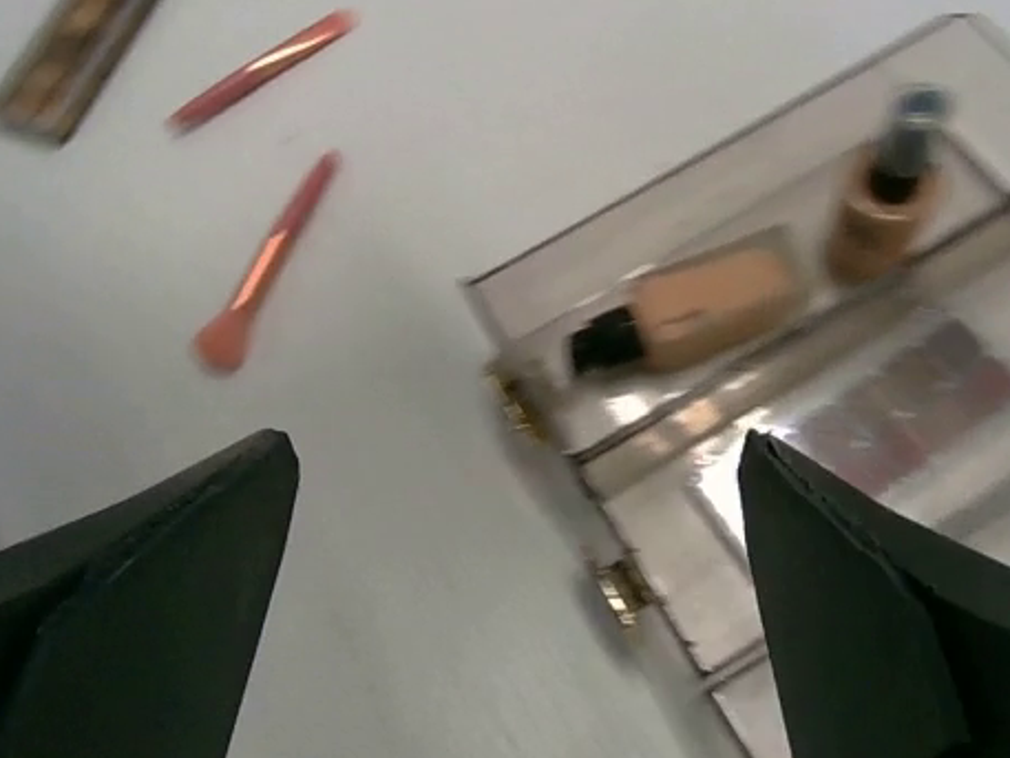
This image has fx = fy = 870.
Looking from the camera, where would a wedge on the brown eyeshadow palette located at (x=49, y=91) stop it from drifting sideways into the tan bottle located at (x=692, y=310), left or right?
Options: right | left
right
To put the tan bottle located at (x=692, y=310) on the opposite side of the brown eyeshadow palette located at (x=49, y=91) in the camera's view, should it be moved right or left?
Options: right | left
left
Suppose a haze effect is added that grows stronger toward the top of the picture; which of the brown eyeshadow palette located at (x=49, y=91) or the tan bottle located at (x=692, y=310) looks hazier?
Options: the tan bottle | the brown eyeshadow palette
the brown eyeshadow palette
